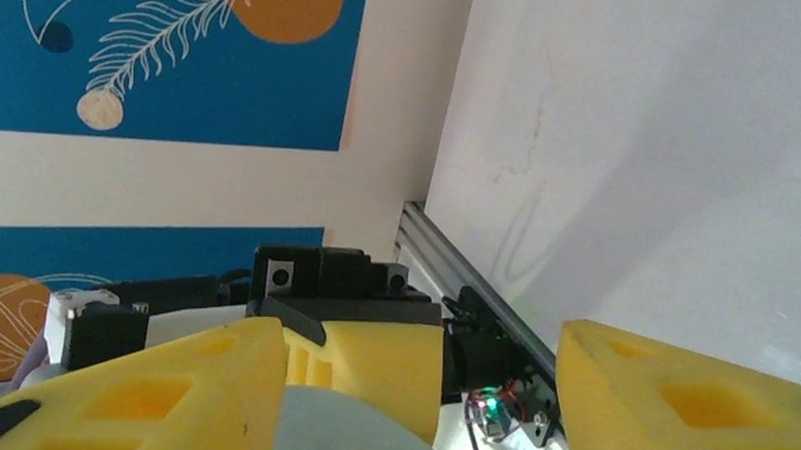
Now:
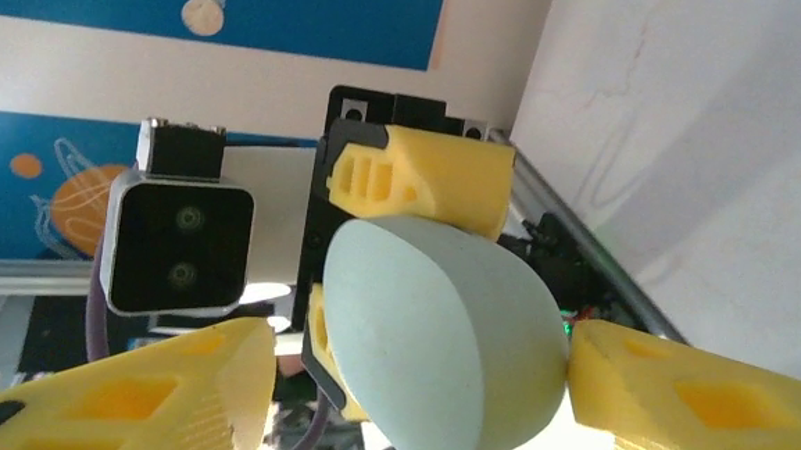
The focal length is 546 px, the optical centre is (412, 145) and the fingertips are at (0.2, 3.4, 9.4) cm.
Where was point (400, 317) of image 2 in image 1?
out of view
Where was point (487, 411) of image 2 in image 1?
out of view
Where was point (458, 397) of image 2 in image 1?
out of view
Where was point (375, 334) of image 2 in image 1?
out of view
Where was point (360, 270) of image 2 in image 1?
out of view
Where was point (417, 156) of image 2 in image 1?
[356, 363]
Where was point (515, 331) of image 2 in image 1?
out of view
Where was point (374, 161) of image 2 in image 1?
[311, 355]
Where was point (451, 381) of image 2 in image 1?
out of view
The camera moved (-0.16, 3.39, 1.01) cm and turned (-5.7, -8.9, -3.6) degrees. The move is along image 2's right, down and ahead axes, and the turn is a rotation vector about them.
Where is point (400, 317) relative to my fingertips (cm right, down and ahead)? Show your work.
Same point in image 1: out of view, so can't triangulate
Depth ~ 9.5 cm
Right of the camera = (x - centre x) * depth / focal length = (400 - 412) * 9.5 / 546 = -0.2 cm
Down from the camera = (y - centre y) * depth / focal length = (317 - 145) * 9.5 / 546 = 3.0 cm
From the fingertips = (right, down, depth) - fingertips = (-0.2, 3.0, 9.5) - (0.2, 3.4, 9.4) = (-0.4, -0.4, 0.1) cm
Between the fingers? yes
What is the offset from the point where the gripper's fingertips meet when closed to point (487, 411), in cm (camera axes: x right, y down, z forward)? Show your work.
Same point in image 1: out of view, so can't triangulate
Depth ~ 8.1 cm
Right of the camera = (x - centre x) * depth / focal length = (487 - 412) * 8.1 / 546 = 1.1 cm
Down from the camera = (y - centre y) * depth / focal length = (411 - 145) * 8.1 / 546 = 3.9 cm
From the fingertips = (right, down, depth) - fingertips = (1.1, 3.9, 8.1) - (0.2, 3.4, 9.4) = (0.9, 0.5, -1.3) cm
Between the fingers? yes
